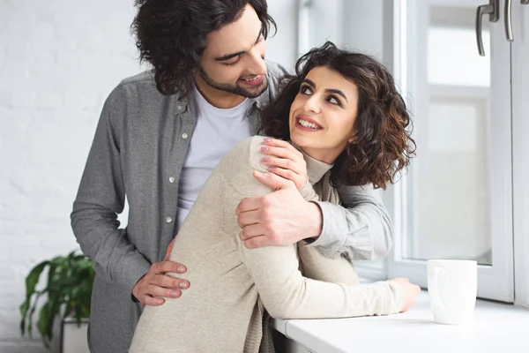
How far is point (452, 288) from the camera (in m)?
1.112
